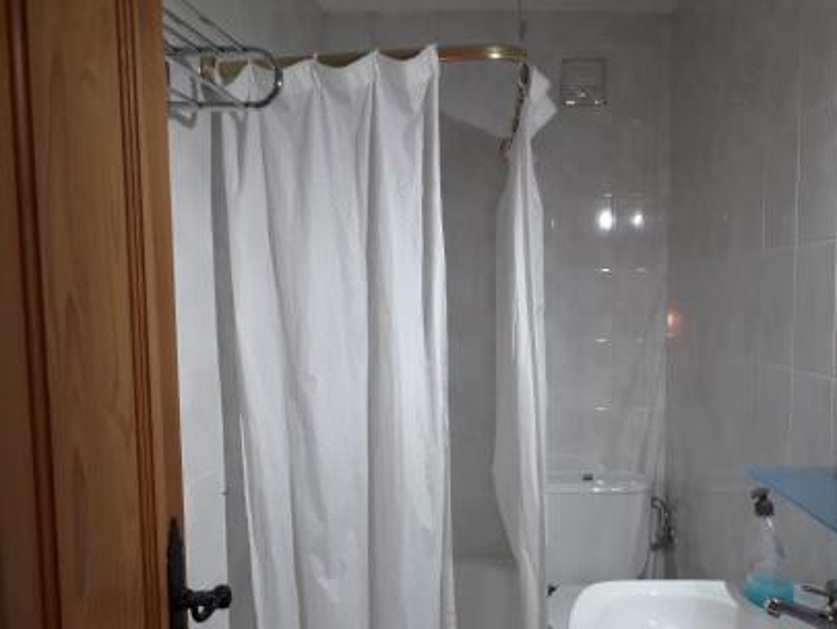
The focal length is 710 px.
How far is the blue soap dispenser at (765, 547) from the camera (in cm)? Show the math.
Edges: (756, 486), (784, 600)
Physical size ~ 23.6 cm
Size in pixels = sqrt((784 - 756)**2 + (600 - 486)**2) = 117 px
Depth = focal length * physical size / size in pixels = 710 * 23.6 / 117 = 143.2 cm
